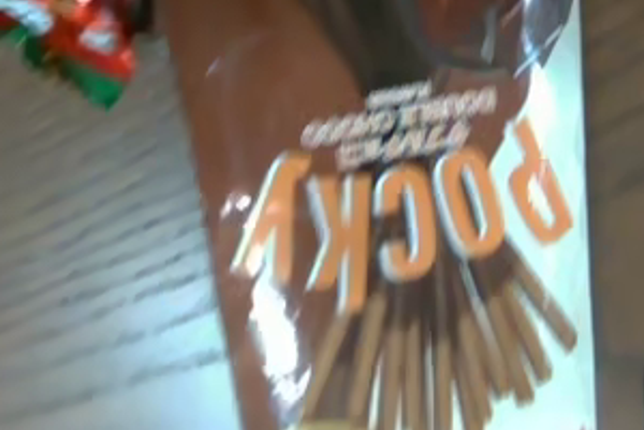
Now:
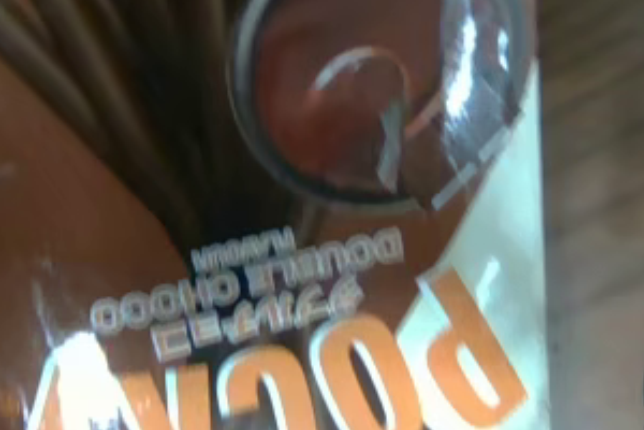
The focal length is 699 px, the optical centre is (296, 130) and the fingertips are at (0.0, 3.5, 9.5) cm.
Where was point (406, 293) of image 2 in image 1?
[496, 135]
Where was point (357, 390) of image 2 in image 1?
[463, 204]
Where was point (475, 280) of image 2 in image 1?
[540, 129]
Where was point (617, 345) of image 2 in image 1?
[635, 226]
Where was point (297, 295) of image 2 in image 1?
[429, 130]
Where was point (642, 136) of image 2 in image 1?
out of view
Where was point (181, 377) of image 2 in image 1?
[353, 183]
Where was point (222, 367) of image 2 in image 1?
[379, 178]
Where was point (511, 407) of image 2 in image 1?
[563, 230]
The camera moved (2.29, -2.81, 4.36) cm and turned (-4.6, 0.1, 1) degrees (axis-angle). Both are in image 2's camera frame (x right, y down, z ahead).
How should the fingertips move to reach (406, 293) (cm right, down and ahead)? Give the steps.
Match in image 1: (496, 135)
Lens distortion: small
Corrected for the turn = (496, 135) rotated by (4.6, -0.1, -1) degrees = (495, 75)
Shift in y = 75 − 293 = -218 px
Pixels from centre = 75 − 130 = -55 px
Depth = (focal length × move down − pixels from centre × move ahead) ÷ shift = (699 × (-2.81) − (-55) × 4.36) ÷ (-218) = (-1964.19 − (-239.8)) ÷ (-218) = -1724.39 ÷ (-218) = 7.9 cm
Right of the camera = (x − centre x) × depth ÷ focal length = (406 − 296) × 7.9 ÷ 699 = 1.2 cm
Down from the camera = (y − centre y) × depth ÷ focal length = (293 − 130) × 7.9 ÷ 699 = 1.8 cm
Offset = (right, down, depth) − fingertips = (1.2, 1.8, 7.9) − (0.0, 3.5, 9.5) = (1.2, -1.7, -1.6) cm
If I closed now, would that point be between the fingertips? no
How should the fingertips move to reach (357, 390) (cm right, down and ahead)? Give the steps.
Match in image 1: (463, 204)
Lens distortion: small
Corrected for the turn = (463, 204) rotated by (4.6, -0.1, -1) degrees = (462, 145)
Shift in y = 145 − 390 = -245 px
Pixels from centre = 145 − 130 = 15 px
Depth = (focal length × move down − pixels from centre × move ahead) ÷ shift = (699 × (-2.81) − 15 × 4.36) ÷ (-245) = (-1964.19 − 65.4) ÷ (-245) = -2029.59 ÷ (-245) = 8.3 cm
Right of the camera = (x − centre x) × depth ÷ focal length = (357 − 296) × 8.3 ÷ 699 = 0.7 cm
Down from the camera = (y − centre y) × depth ÷ focal length = (390 − 130) × 8.3 ÷ 699 = 3.1 cm
Offset = (right, down, depth) − fingertips = (0.7, 3.1, 8.3) − (0.0, 3.5, 9.5) = (0.7, -0.4, -1.2) cm
If I closed now, would that point be between the fingertips? yes
